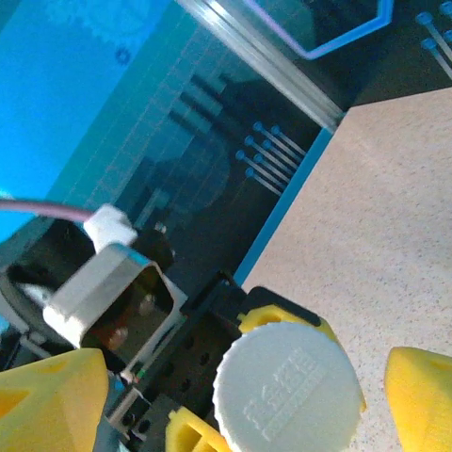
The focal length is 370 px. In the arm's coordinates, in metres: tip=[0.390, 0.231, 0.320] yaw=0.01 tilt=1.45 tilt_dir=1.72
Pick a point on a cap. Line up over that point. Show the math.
Cap: pixel (290, 385)
Going straight down, the gripper lands at: (299, 393)
Gap right in the image: about -0.002 m
Gap up in the image: about 0.003 m
Image right, in the arm's axes = (cos(yaw), sin(yaw)) = (cos(0.01), sin(0.01)) = (1.000, 0.010)
Image up, in the arm's axes = (-sin(yaw), cos(yaw)) = (-0.010, 1.000)
Move = gap right * image right + gap up * image up = -0.002 * (1.000, 0.010) + 0.003 * (-0.010, 1.000) = (-0.002, 0.003) m
Target = tip + move = (0.390, 0.231) + (-0.002, 0.003) = (0.388, 0.234) m
Length of the move = sqrt((-0.002)^2 + 0.003^2) = 0.004 m
Lined up already (within 0.02 m)? 0.004 < 0.02, so yes
